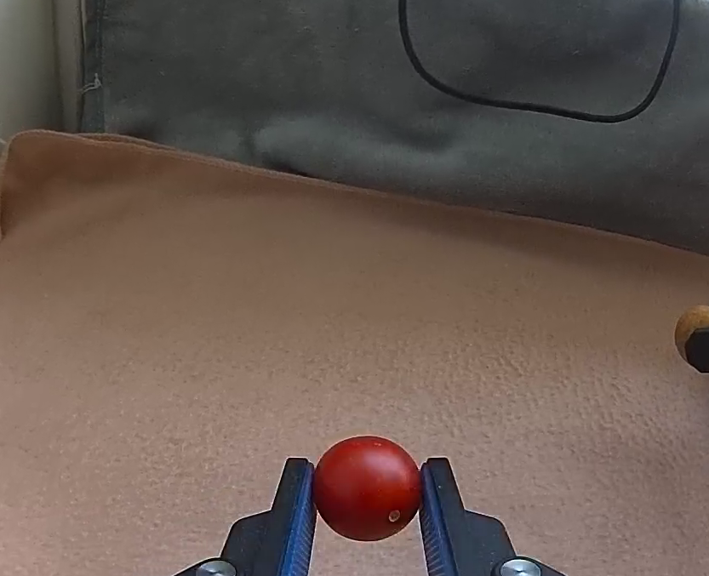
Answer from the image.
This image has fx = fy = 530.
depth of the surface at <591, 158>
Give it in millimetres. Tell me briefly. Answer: Measured from the camera, the surface at <591, 158> is 271 mm away.
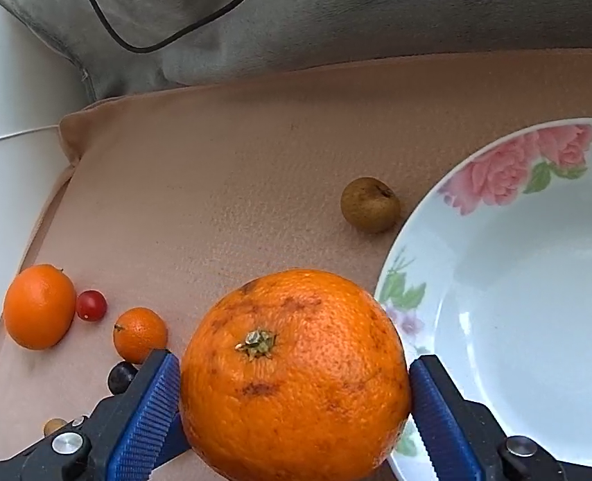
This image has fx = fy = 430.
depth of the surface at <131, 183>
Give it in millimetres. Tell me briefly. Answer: Measured from the camera, the surface at <131, 183> is 363 mm away.
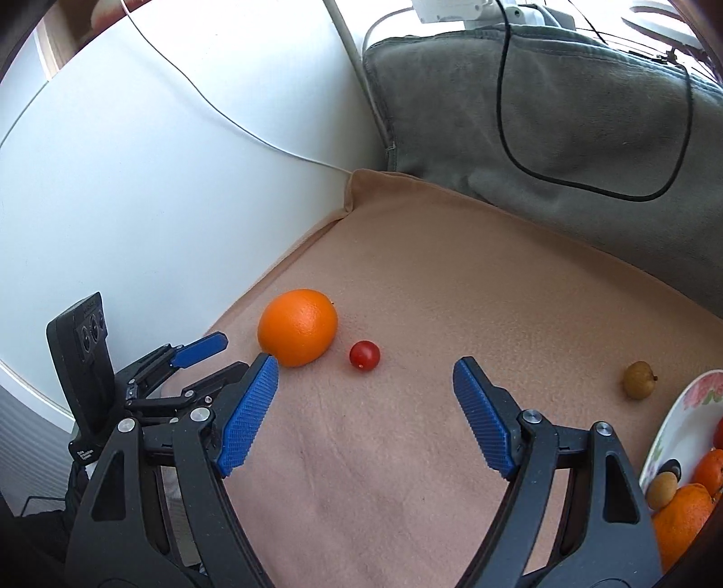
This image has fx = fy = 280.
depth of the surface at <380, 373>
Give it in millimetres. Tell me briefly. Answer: Measured from the camera, the surface at <380, 373> is 219 mm away.
